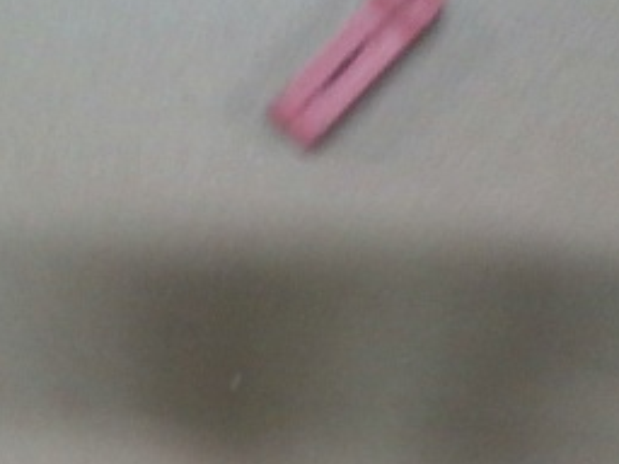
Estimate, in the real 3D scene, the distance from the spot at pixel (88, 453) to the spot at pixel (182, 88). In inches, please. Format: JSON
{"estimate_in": 2}
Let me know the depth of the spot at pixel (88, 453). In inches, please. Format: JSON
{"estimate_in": 6}
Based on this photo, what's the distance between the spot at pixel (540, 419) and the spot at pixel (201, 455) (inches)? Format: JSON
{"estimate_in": 2}
